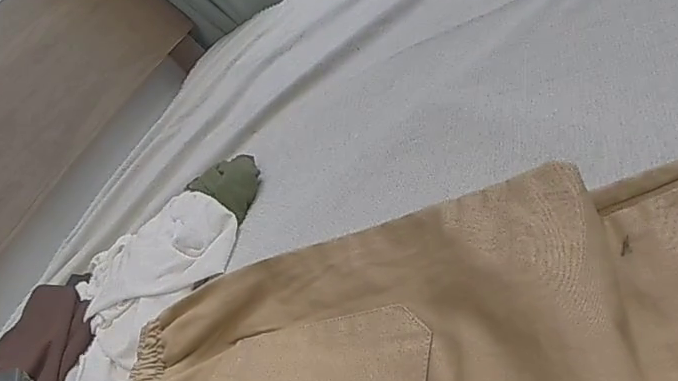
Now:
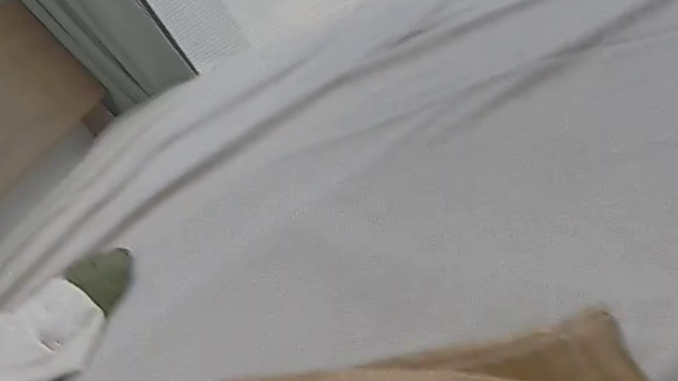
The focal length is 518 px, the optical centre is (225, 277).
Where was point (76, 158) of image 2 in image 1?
[174, 88]
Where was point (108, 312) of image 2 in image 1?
[241, 215]
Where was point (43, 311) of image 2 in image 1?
[173, 222]
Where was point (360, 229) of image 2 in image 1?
[508, 100]
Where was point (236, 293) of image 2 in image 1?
[383, 176]
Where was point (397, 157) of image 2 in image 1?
[533, 31]
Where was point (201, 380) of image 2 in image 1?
hidden
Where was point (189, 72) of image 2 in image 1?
out of view
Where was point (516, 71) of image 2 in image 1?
out of view
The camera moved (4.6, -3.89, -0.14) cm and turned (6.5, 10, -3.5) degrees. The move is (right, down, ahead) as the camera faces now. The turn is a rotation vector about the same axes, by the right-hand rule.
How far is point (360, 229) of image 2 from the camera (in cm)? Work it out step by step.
Match in image 1: (508, 100)
Lens distortion: too large to triangulate
Depth: about 36.2 cm
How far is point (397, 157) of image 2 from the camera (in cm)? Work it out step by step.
Match in image 1: (533, 31)
Lens distortion: too large to triangulate
Depth: about 40.0 cm
